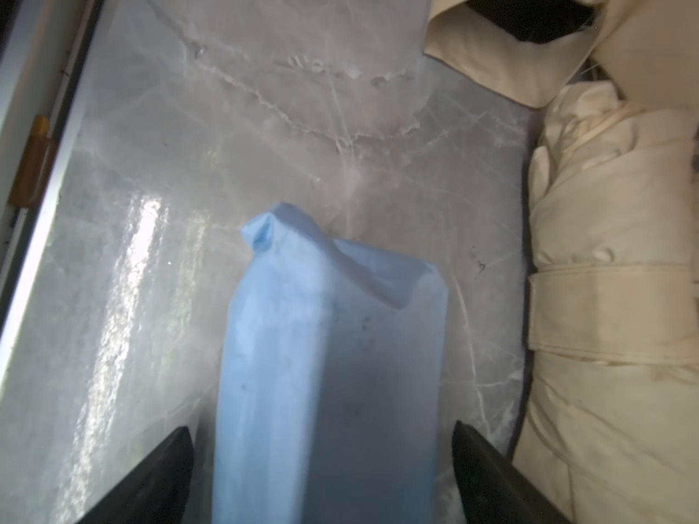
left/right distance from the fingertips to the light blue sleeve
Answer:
left by 0.1 centimetres
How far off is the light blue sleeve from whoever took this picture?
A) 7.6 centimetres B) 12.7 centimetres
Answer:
A) 7.6 centimetres
